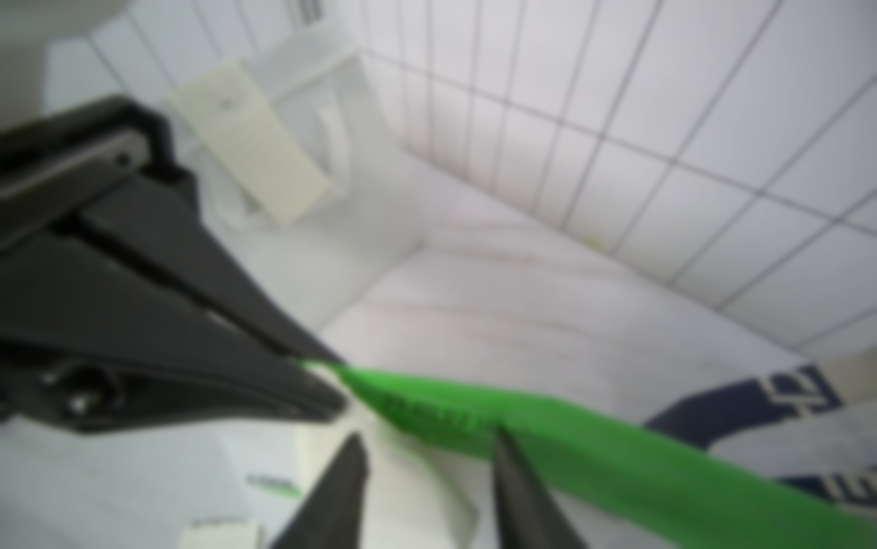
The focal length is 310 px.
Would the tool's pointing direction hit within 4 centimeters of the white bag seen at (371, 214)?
No.

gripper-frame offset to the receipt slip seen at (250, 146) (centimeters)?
Left: 16.7 centimeters, up: 5.9 centimeters, forward: 24.4 centimeters.

